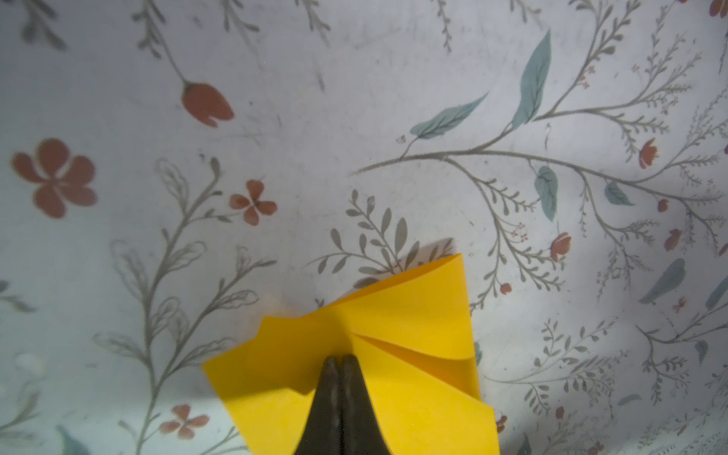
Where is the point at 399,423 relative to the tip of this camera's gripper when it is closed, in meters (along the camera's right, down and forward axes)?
(0.025, 0.029, 0.015)

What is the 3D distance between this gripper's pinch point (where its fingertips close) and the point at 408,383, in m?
0.031

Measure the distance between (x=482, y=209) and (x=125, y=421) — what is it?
13.9 centimetres

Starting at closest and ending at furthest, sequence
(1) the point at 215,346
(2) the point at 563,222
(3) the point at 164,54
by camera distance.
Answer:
1. (3) the point at 164,54
2. (1) the point at 215,346
3. (2) the point at 563,222

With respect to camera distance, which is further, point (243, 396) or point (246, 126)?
point (243, 396)

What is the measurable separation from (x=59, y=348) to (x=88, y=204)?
0.041 m

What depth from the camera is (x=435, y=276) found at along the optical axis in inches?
3.77

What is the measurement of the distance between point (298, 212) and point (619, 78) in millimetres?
130

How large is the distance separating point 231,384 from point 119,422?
0.035m

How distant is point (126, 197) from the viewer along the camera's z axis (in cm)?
6.7

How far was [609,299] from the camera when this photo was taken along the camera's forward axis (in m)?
0.130

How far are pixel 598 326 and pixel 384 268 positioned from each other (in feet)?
0.434

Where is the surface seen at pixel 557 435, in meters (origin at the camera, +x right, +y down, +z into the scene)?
(0.129, 0.117, 0.152)

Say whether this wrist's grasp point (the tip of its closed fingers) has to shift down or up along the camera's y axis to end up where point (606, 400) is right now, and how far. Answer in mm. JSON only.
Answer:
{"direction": "down", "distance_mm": 49}

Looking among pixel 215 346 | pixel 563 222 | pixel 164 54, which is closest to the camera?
pixel 164 54

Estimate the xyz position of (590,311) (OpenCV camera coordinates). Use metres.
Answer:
(0.126, 0.041, 0.129)

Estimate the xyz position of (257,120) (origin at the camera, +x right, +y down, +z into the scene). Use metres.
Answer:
(-0.023, -0.027, 0.070)

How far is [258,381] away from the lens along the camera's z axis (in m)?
0.089

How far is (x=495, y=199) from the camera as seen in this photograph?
9.6 cm

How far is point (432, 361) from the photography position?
0.104 m

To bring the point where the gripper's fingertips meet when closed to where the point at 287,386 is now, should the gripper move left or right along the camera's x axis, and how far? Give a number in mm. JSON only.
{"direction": "left", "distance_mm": 19}

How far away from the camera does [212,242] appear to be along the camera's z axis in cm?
7.5

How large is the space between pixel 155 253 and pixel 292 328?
0.046m

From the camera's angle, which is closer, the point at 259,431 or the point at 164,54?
the point at 164,54

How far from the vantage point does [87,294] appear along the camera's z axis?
0.070 metres

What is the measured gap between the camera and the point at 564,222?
109mm
